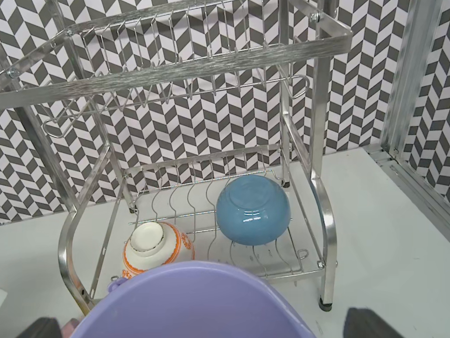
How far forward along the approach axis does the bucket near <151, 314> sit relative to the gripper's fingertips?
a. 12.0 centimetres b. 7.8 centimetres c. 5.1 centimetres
a. 12.0 centimetres
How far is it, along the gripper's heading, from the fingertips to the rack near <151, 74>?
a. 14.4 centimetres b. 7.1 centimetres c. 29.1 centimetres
a. 14.4 centimetres
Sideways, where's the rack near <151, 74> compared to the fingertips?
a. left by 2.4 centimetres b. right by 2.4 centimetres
a. left by 2.4 centimetres
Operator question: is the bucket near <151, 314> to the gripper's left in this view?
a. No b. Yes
b. Yes
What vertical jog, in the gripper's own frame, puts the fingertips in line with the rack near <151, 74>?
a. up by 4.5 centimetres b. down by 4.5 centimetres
a. up by 4.5 centimetres
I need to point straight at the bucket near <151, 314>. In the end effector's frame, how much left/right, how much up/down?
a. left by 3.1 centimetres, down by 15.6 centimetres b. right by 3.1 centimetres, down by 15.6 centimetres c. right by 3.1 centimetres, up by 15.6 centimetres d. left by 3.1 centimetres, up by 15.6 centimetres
a. left by 3.1 centimetres, down by 15.6 centimetres
